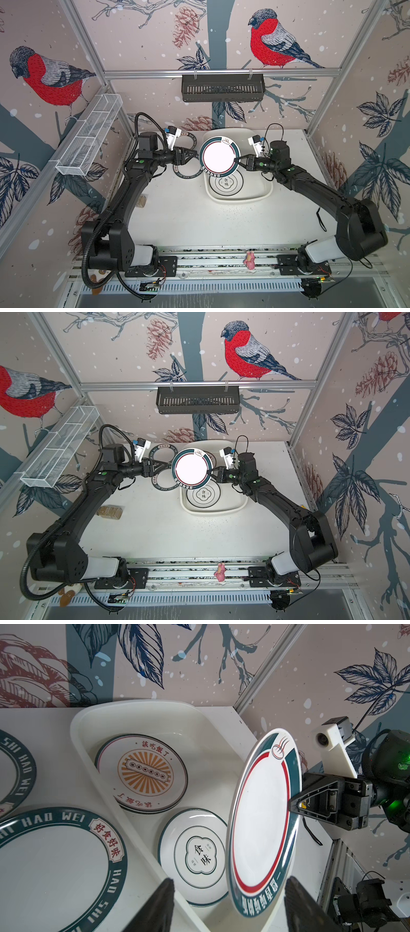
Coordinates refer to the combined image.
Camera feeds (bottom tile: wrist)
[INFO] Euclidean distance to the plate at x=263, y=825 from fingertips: 12.2cm
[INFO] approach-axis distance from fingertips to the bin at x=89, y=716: 26.1cm
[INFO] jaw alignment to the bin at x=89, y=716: left 23.8cm / up 4.2cm
